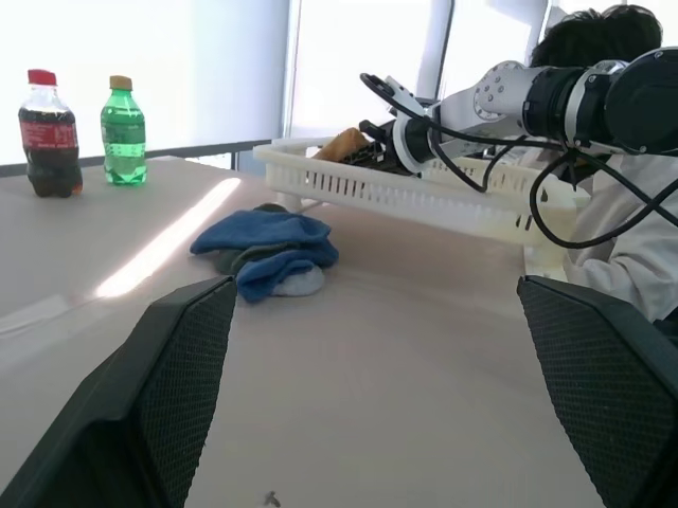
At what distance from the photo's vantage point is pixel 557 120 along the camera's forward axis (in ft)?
1.11

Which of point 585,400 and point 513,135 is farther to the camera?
point 513,135

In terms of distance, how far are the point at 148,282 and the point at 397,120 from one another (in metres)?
0.30

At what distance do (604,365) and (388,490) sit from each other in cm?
16.1

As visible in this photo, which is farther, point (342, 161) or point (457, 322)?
point (342, 161)

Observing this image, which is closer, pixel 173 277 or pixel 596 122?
pixel 596 122

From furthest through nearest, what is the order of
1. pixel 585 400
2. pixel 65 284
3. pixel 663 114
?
pixel 65 284 > pixel 663 114 > pixel 585 400

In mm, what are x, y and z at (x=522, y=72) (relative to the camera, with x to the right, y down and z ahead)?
(160, -161, 363)

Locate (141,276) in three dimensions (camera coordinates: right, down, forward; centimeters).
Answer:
(-18.1, 1.8, 38.3)

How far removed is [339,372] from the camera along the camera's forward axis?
0.928 ft

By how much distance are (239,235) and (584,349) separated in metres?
0.39

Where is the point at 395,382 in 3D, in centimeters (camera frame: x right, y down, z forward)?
(3.7, 8.3, 27.7)

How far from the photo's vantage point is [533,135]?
36.9 cm

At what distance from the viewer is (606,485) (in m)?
0.07

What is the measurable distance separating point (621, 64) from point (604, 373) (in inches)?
13.21

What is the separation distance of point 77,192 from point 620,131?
0.65 metres

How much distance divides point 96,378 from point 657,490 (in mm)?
85

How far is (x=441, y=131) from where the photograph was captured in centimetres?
42.1

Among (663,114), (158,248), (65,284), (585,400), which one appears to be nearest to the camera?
(585,400)

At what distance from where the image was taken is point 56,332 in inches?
11.51

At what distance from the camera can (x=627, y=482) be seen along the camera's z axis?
6.4 centimetres

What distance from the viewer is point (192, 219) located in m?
0.55

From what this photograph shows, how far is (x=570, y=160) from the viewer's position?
36.2cm
